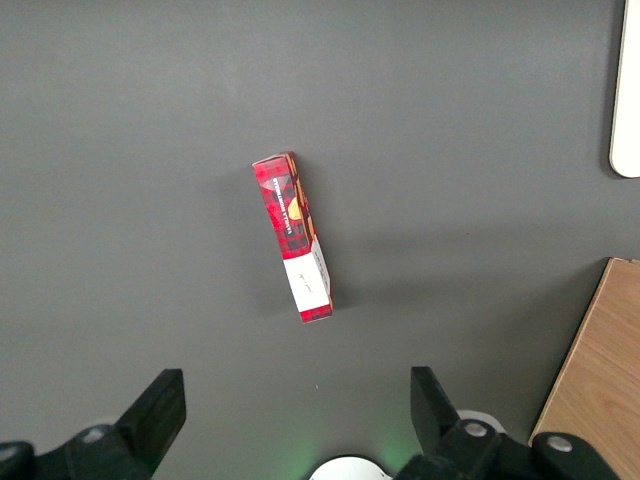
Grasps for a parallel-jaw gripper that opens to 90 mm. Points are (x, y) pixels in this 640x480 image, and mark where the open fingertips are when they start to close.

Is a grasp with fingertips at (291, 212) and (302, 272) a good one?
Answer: No

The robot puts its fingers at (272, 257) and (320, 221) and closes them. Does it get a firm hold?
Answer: Yes

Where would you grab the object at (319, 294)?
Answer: [[274, 244], [316, 232]]

